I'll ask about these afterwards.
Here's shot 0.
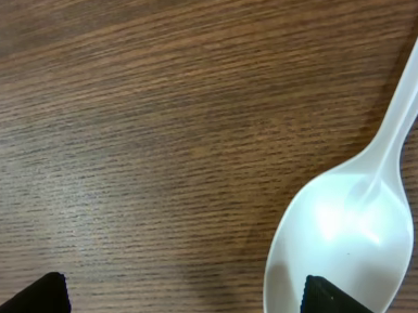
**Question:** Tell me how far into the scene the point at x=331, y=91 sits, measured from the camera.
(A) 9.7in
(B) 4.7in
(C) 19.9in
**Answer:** (B)

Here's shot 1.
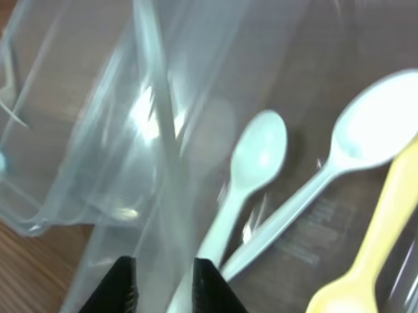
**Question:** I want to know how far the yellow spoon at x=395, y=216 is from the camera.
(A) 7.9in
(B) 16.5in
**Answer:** (A)

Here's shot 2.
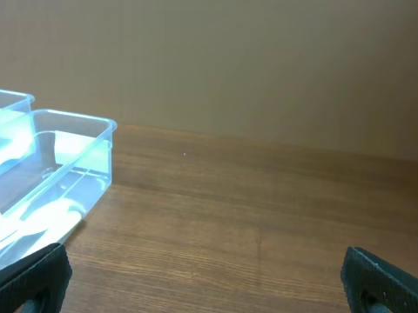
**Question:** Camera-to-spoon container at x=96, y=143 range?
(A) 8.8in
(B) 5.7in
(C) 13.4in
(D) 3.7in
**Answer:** (C)

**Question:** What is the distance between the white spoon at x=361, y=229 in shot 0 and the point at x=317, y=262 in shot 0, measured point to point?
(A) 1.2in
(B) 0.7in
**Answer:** (B)

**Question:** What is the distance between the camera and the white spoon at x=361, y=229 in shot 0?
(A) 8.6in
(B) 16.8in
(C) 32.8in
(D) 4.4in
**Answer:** (D)

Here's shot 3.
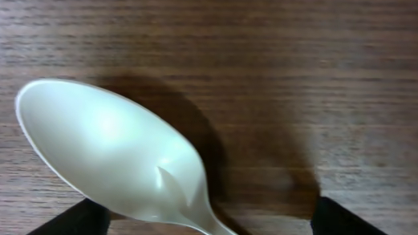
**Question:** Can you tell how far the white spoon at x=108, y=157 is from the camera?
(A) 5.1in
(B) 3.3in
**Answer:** (B)

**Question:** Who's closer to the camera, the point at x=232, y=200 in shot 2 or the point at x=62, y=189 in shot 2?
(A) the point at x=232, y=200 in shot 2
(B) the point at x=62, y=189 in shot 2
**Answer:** (B)

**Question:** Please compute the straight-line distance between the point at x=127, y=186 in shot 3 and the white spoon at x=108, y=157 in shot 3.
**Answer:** 0.5in

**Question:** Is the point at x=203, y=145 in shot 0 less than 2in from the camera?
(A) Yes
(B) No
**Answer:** (B)

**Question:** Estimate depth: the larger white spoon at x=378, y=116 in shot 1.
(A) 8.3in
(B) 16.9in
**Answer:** (A)

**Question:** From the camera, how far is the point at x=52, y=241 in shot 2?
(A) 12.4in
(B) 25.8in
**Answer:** (A)

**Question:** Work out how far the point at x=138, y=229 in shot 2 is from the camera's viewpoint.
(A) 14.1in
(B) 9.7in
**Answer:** (A)

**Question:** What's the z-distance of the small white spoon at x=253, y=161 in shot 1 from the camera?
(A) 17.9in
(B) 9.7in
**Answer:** (B)

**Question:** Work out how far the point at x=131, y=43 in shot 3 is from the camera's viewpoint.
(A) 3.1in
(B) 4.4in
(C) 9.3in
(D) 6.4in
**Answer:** (A)

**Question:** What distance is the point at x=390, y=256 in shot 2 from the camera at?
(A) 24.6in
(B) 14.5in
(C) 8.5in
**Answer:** (B)

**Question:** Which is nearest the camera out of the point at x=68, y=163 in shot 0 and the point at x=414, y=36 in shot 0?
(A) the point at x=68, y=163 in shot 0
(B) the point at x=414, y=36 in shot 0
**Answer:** (B)

